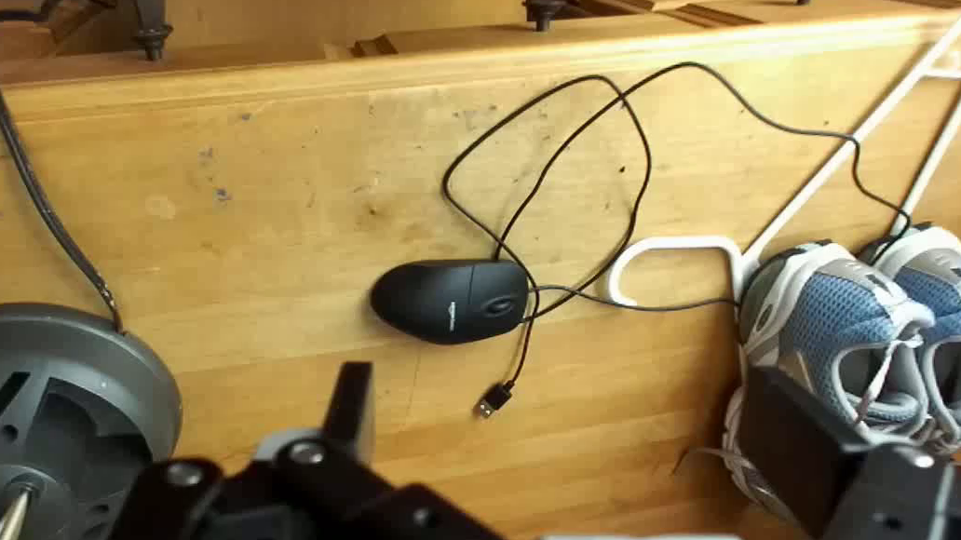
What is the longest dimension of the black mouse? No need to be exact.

4 inches.

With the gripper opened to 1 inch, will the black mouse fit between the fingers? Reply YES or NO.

NO.

